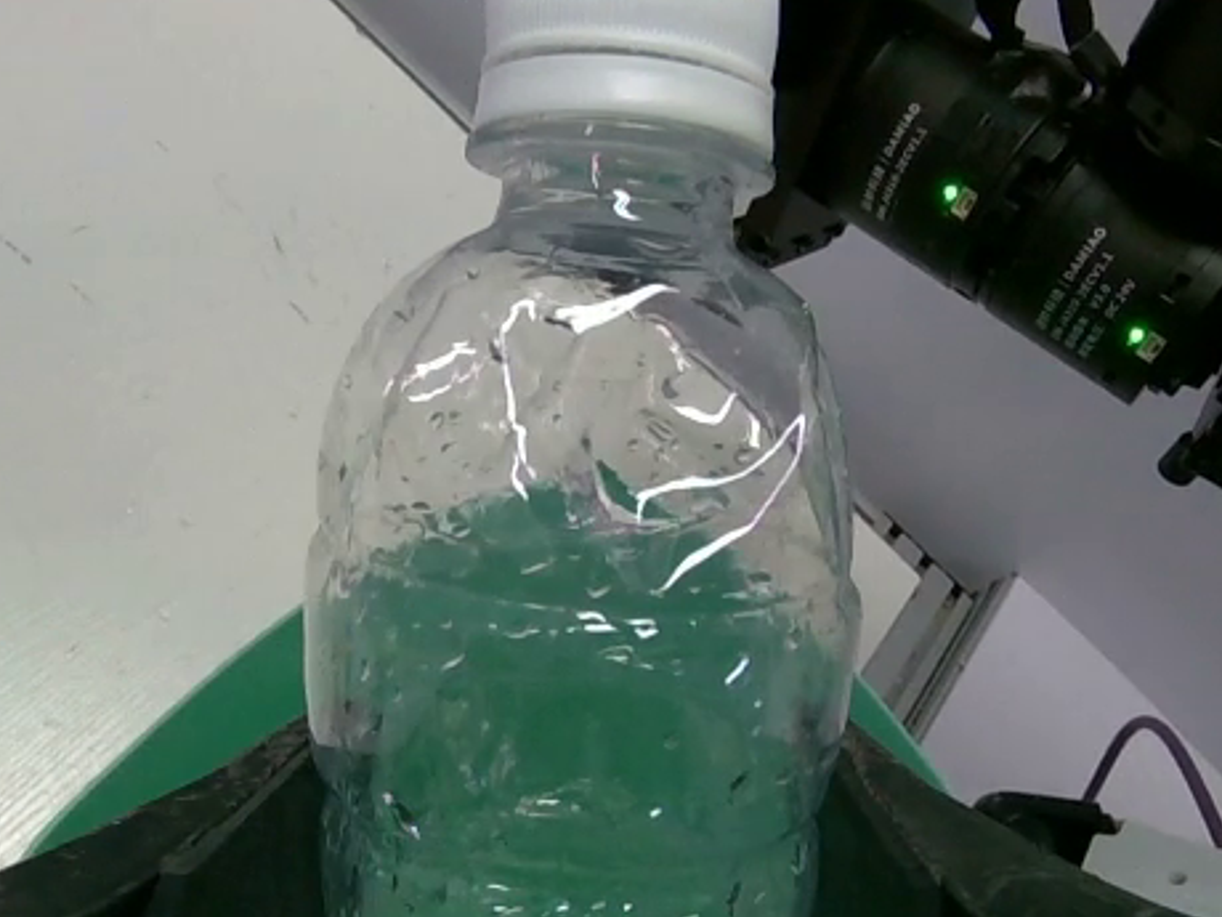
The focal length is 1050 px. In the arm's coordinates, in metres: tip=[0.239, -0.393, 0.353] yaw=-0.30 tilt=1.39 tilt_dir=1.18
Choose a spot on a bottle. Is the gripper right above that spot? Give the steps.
Bottle: at (572, 679)
Going straight down, the gripper lands at: (580, 725)
Error right in the image: about -0.019 m
Error up in the image: about -0.012 m (measured in the arm's xy plane; from this camera angle, the point appears above the landing spot)
Image right, in the arm's axes = (cos(yaw), sin(yaw)) = (cos(-0.30), sin(-0.30)) = (0.955, -0.296)
Image up, in the arm's axes = (-sin(yaw), cos(yaw)) = (0.296, 0.955)
Move = error right * image right + error up * image up = -0.019 * (0.955, -0.296) + (-0.012) * (0.296, 0.955) = (-0.022, -0.006) m
New position = tip + move = (0.239, -0.393) + (-0.022, -0.006) = (0.217, -0.399) m
Length of the move = sqrt((-0.022)^2 + (-0.006)^2) = 0.023 m
Lined up (within 0.02 m)? 0.023 >= 0.02, so no
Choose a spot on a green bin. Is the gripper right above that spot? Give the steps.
Green bin: at (240, 713)
Going straight down, the gripper lands at: (580, 725)
Error right in the image: about -0.039 m
Error up in the image: about 0.024 m
Image right, in the arm's axes = (cos(yaw), sin(yaw)) = (cos(-0.30), sin(-0.30)) = (0.955, -0.296)
Image up, in the arm's axes = (-sin(yaw), cos(yaw)) = (0.296, 0.955)
Move = error right * image right + error up * image up = -0.039 * (0.955, -0.296) + 0.024 * (0.296, 0.955) = (-0.030, 0.034) m
New position = tip + move = (0.239, -0.393) + (-0.030, 0.034) = (0.209, -0.359) m
Length of the move = sqrt((-0.030)^2 + 0.034^2) = 0.045 m
Lined up (within 0.02 m)? 0.045 >= 0.02, so no
